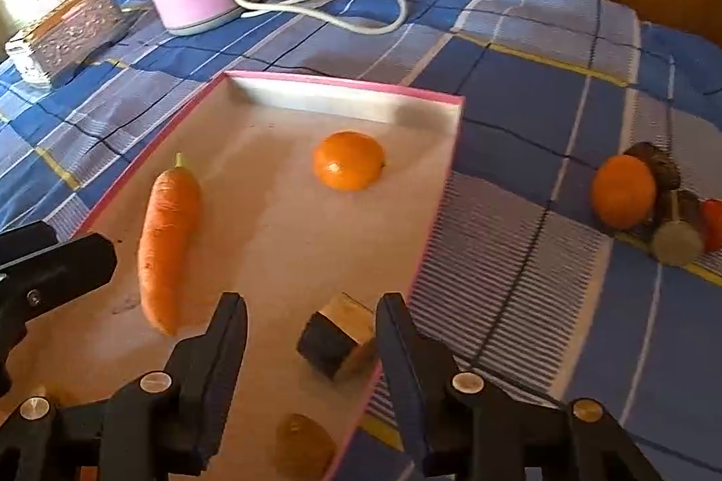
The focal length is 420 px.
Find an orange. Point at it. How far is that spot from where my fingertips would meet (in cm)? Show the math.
Where the fingertips would meet: at (313, 307), depth ≈ 12.9 cm
Orange: at (347, 161), depth ≈ 22.4 cm
Forward = object depth - fingertip depth = 22.4 - 12.9 = 9.5 cm
Right of the fingertips ≈ 1.9 cm
Down from the fingertips ≈ -5.3 cm
Total distance = √(forward² + right² + down²) = √(9.5² + 1.9² + (-5.3)²) = 11.0 cm
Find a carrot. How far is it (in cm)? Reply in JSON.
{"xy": [175, 200], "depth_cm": 22.4}
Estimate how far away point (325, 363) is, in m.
0.154
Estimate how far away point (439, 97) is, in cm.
24.4
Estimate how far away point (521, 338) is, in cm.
16.3
